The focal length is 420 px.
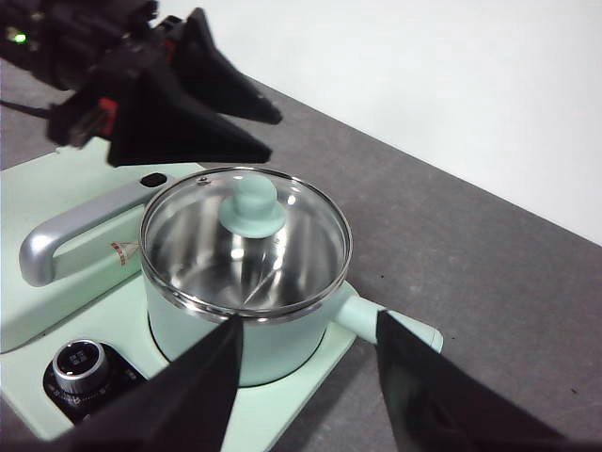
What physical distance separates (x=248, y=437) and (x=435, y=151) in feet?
1.836

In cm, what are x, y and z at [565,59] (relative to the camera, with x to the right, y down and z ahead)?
(33.5, -21.4, 55.3)

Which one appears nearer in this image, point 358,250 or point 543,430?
point 543,430

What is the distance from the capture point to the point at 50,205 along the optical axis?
38.1 centimetres

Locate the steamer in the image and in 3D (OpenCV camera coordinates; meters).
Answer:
(282,347), at (-0.018, 0.088, 0.301)

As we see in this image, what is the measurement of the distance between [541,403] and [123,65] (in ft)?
1.506

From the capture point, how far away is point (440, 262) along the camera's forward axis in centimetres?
54.7

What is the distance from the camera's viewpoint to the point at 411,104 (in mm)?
699

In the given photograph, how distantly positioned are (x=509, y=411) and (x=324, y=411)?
0.332 metres

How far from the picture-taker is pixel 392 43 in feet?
2.197

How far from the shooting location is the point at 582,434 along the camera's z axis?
0.400 metres

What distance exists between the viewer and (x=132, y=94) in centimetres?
21.1

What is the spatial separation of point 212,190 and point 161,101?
0.152 metres

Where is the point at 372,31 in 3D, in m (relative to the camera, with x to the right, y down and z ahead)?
(0.101, -0.308, 0.679)

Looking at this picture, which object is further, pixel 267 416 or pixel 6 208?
pixel 6 208

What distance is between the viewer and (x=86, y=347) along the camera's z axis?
0.994 ft

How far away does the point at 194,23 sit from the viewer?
0.842ft

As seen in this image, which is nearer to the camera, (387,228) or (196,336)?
(196,336)
